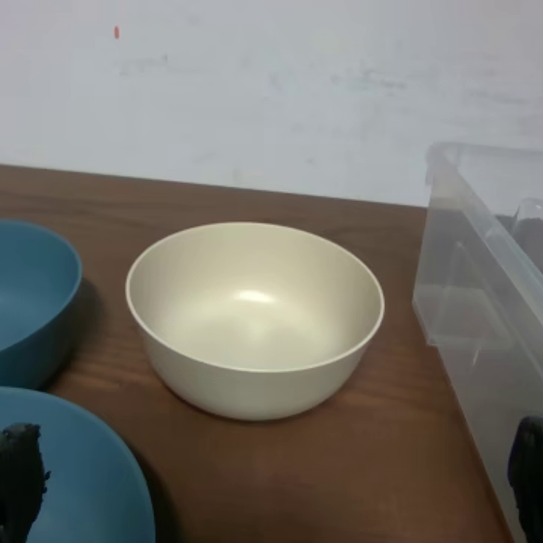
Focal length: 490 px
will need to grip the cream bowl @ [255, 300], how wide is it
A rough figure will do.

Roughly 16 cm.

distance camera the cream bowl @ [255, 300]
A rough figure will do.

Somewhere near 40 cm.

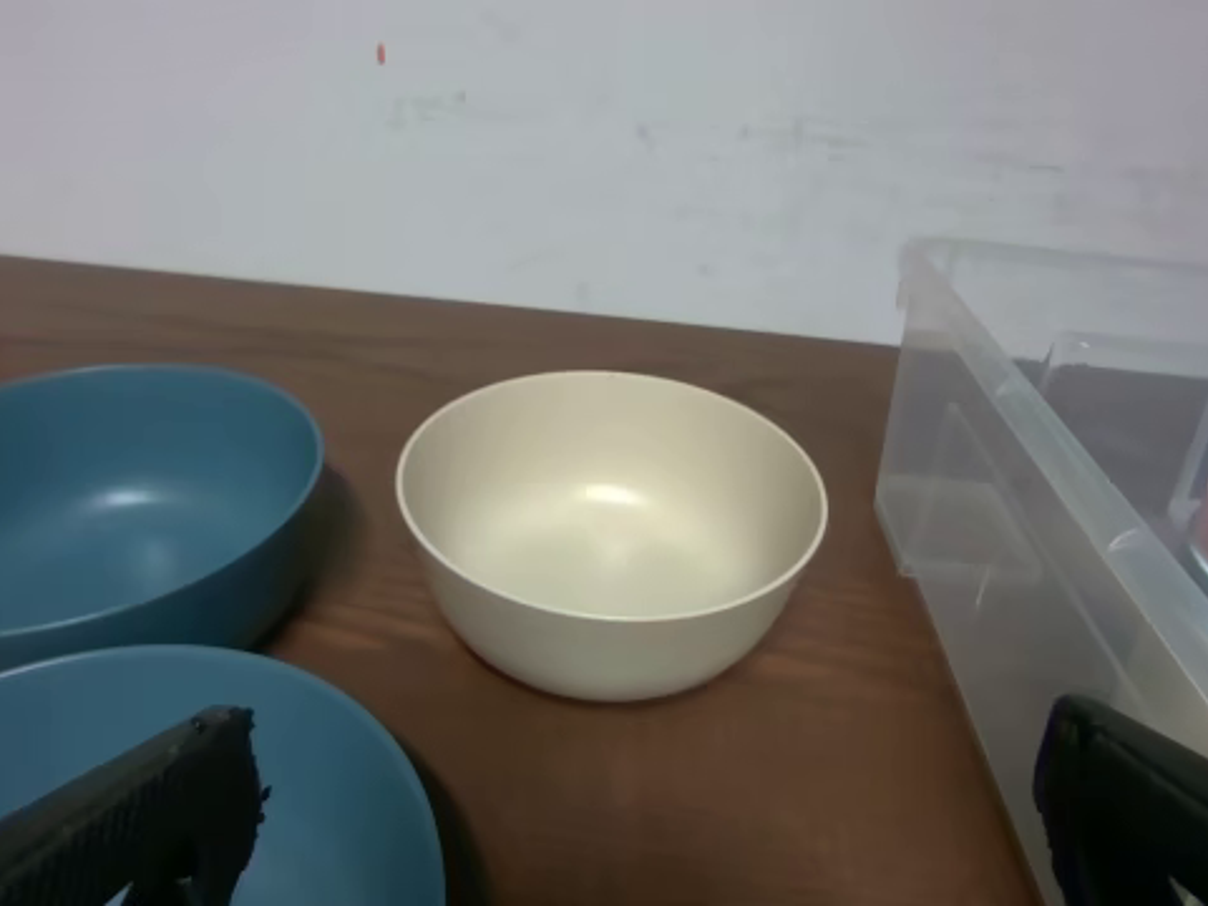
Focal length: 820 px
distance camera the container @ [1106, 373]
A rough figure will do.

Somewhere near 41 cm.

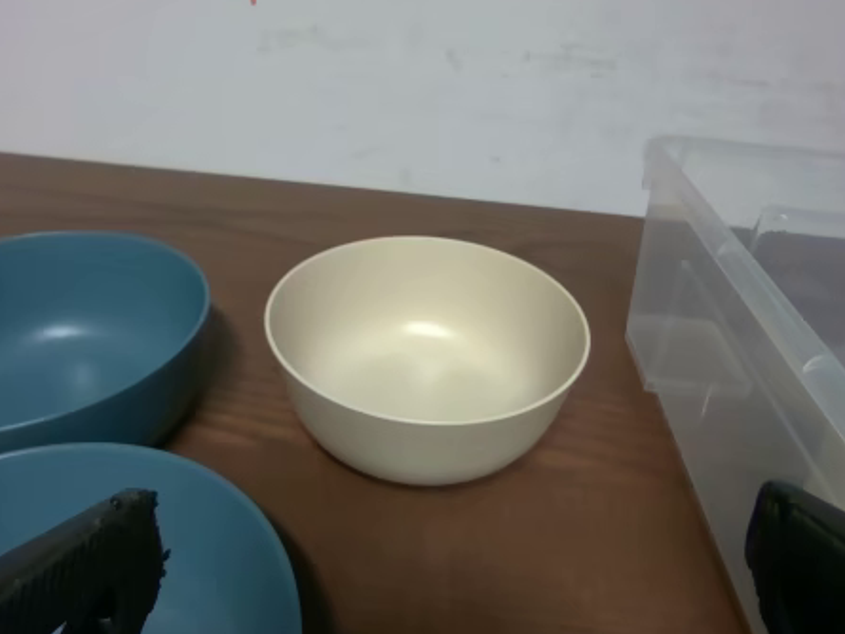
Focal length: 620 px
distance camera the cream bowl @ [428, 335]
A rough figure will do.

Somewhere near 40 cm.

